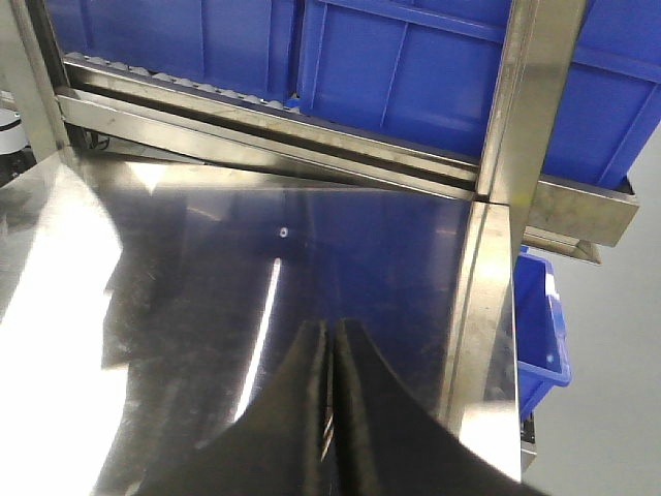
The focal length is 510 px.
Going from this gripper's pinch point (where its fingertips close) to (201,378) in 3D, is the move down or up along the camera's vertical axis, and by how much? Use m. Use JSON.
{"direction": "down", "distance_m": 0.084}

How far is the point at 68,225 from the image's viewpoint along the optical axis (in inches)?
21.86

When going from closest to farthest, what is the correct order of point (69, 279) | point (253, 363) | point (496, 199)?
point (253, 363) < point (69, 279) < point (496, 199)

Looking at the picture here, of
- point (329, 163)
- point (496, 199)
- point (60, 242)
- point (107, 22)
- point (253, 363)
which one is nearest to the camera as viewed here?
point (253, 363)

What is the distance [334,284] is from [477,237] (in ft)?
0.576

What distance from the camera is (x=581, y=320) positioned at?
1517 mm

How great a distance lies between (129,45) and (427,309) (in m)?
0.605

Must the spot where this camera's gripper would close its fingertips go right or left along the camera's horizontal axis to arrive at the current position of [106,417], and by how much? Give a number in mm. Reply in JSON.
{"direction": "left", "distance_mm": 158}

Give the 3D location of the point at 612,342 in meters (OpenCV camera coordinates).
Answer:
(0.803, 0.318, 1.457)

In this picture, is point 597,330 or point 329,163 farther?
point 597,330

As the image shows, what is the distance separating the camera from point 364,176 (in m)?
0.649

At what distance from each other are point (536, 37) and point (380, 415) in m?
0.507

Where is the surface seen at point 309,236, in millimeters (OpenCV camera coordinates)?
(-22, 6, 552)

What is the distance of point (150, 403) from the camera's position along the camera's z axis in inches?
14.79

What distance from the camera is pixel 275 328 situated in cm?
43.9

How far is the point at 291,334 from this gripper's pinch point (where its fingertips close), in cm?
32.1

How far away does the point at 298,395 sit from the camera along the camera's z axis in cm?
8.3

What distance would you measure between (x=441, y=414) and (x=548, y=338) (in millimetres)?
642

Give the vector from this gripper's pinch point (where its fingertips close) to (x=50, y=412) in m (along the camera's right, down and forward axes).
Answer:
(-0.199, 0.100, 0.246)

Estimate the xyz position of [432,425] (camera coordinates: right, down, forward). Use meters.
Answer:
(0.015, 0.029, 0.075)

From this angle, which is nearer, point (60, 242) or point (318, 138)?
point (60, 242)

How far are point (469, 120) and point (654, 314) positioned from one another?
1.123 metres

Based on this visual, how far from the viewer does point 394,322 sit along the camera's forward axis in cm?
44.8

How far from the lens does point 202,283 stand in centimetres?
48.2

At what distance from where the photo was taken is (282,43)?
70.3cm

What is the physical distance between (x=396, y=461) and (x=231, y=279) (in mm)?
436

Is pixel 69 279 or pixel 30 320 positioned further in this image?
pixel 69 279
